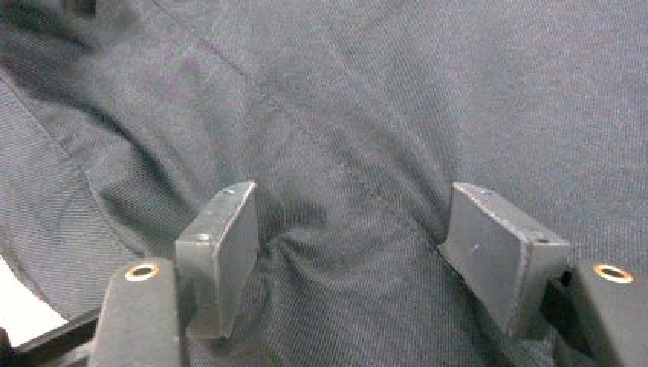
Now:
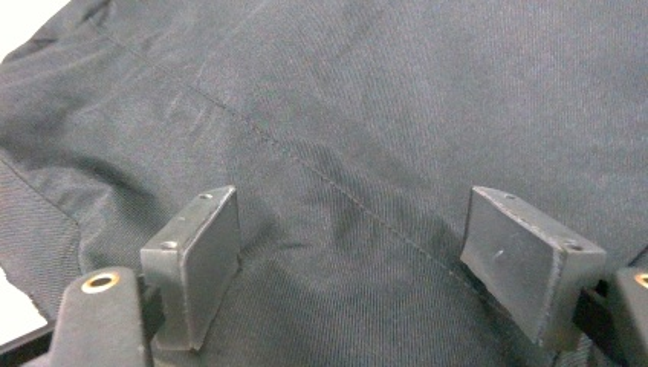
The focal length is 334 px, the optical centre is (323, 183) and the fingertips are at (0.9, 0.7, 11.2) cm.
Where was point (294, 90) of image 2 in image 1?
[315, 59]
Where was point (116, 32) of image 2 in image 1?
out of view
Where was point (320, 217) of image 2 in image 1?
[329, 203]
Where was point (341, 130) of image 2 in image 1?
[360, 109]
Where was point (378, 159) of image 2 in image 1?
[395, 144]
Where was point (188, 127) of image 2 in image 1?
[196, 84]
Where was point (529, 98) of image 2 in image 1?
[561, 108]
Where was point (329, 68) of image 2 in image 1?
[355, 40]
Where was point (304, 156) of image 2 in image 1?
[318, 134]
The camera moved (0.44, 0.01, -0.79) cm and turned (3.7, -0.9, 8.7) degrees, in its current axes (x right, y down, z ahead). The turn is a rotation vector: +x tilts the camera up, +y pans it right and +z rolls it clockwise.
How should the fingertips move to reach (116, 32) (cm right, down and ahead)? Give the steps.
Same point in image 1: out of view, so can't triangulate
Depth ≈ 20.0 cm
Right of the camera = (x - centre x) * depth / focal length = (116 - 323) * 20.0 / 334 = -12.4 cm
Down from the camera = (y - centre y) * depth / focal length = (32 - 183) * 20.0 / 334 = -9.0 cm
From the fingertips = (right, down, depth) - fingertips = (-12.4, -9.0, 20.0) - (0.9, 0.7, 11.2) = (-13.3, -9.7, 8.8) cm
Between the fingers? no
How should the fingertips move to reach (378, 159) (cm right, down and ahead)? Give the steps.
Same point in image 1: (395, 144)
Lens distortion: small
Corrected for the turn = (395, 144) rotated by (-3.7, 0.9, -8.7) degrees = (395, 155)
Parallax in x = 395 - 378 = 17 px
Pixels from centre = 395 - 323 = 72 px
Depth = (focal length * move right - pixels from centre * move ahead) / parallax = (334 * 0.44 - 72 * (-0.79)) / 17 = (146.96 - (-56.88)) / 17 = 203.84 / 17 = 12.0 cm
Right of the camera = (x - centre x) * depth / focal length = (378 - 323) * 12.0 / 334 = 2.0 cm
Down from the camera = (y - centre y) * depth / focal length = (159 - 183) * 12.0 / 334 = -0.9 cm
From the fingertips = (right, down, depth) - fingertips = (2.0, -0.9, 12.0) - (0.9, 0.7, 11.2) = (1.1, -1.6, 0.8) cm
Between the fingers? maybe
